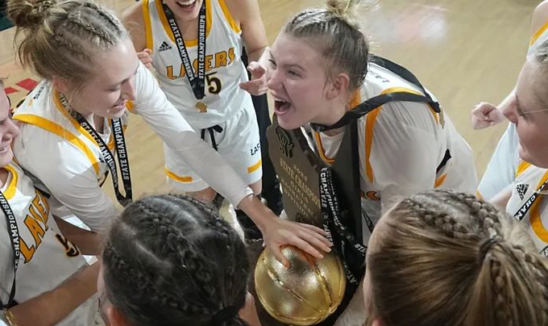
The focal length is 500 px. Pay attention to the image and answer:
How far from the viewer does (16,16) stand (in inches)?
70.3

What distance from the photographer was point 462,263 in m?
0.84

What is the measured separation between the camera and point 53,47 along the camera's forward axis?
5.72ft

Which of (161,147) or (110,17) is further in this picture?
(161,147)

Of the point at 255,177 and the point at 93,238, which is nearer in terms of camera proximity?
the point at 93,238

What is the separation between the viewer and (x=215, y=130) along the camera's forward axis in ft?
9.01

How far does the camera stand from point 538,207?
56.6 inches

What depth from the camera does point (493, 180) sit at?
6.94ft

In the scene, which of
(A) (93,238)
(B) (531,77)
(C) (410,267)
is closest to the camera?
(C) (410,267)

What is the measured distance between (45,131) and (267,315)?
48.9 inches

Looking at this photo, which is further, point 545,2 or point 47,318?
point 545,2

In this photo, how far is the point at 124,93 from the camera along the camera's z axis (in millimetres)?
1943

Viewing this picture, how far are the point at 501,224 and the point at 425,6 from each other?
5.77 meters

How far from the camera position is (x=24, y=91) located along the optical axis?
4527 millimetres

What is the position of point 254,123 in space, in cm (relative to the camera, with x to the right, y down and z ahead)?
(-11, -23, 286)

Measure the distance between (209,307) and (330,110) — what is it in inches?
38.2

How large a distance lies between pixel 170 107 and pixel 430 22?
4334mm

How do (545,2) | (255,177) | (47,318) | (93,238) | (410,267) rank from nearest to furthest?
(410,267) < (47,318) < (93,238) < (545,2) < (255,177)

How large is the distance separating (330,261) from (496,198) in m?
0.65

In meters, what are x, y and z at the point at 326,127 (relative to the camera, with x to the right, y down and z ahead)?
(0.19, -0.13, 1.79)

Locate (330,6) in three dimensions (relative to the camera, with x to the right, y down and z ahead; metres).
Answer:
(0.20, -0.56, 1.74)

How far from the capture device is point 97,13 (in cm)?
183

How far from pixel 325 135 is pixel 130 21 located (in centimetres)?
129
